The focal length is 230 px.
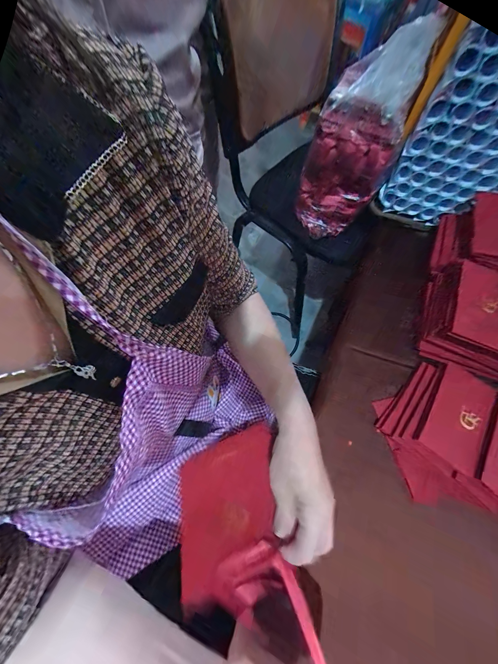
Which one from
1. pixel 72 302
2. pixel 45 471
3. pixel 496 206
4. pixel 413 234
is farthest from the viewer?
pixel 413 234

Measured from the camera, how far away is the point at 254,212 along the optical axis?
705 millimetres

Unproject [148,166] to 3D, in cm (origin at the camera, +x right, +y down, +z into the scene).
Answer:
(-6.9, -11.4, 16.0)

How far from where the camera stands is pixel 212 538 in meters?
0.263

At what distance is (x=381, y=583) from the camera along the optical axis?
0.933 feet

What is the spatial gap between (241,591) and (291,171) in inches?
31.02

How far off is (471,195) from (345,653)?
712 mm

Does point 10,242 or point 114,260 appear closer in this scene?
point 10,242

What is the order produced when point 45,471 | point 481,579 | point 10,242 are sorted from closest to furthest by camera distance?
point 10,242 → point 45,471 → point 481,579

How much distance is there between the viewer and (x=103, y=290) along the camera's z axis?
6.40 inches

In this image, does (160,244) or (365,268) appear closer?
(160,244)

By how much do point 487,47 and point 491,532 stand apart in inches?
22.36

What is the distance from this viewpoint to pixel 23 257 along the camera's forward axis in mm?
122

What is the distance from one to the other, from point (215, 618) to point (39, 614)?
0.188m

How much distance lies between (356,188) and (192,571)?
679mm

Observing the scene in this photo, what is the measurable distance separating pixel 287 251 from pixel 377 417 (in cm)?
46.7

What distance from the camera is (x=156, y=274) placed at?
19.8 cm

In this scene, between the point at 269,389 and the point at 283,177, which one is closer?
the point at 269,389

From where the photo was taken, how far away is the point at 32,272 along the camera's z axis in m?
0.128

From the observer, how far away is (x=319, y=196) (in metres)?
0.531

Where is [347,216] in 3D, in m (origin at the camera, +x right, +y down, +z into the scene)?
(0.236, -0.278, 0.556)

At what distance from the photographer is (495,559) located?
0.259 meters

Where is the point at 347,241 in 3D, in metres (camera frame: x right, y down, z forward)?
(0.252, -0.233, 0.594)
